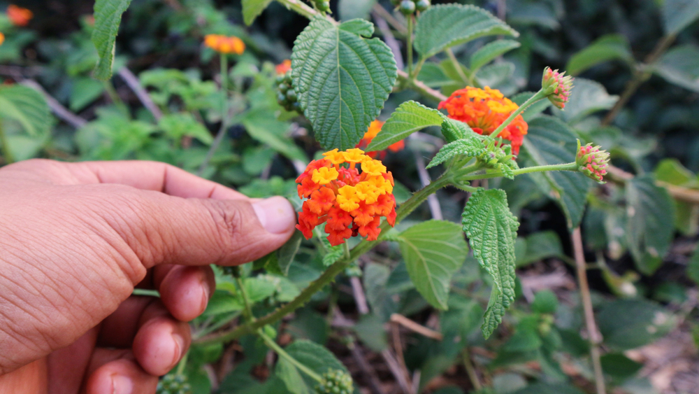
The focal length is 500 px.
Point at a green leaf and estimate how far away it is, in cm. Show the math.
Location: (493, 248)
Edge pixels: (487, 191), (494, 329)
Apparent size = √((494 − 487)² + (329 − 191)²) = 138 px
Actual size ≈ 4.4 cm
Depth = focal length × actual size ÷ apparent size = 500 × 4.4 ÷ 138 = 15.9 cm
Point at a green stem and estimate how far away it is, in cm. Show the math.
Location: (523, 171)
Edge pixels: (458, 178), (577, 164)
Apparent size = √((577 − 458)² + (178 − 164)²) = 120 px
Actual size ≈ 3.7 cm
Depth = focal length × actual size ÷ apparent size = 500 × 3.7 ÷ 120 = 15.4 cm
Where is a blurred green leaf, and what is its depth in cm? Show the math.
Location: (455, 28)
Edge pixels: (416, 33), (514, 29)
Apparent size = √((514 − 416)² + (33 − 29)²) = 98 px
Actual size ≈ 4.6 cm
Depth = focal length × actual size ÷ apparent size = 500 × 4.6 ÷ 98 = 23.5 cm
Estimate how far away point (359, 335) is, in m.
0.321
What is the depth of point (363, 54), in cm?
18.2
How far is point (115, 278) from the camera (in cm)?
17.9
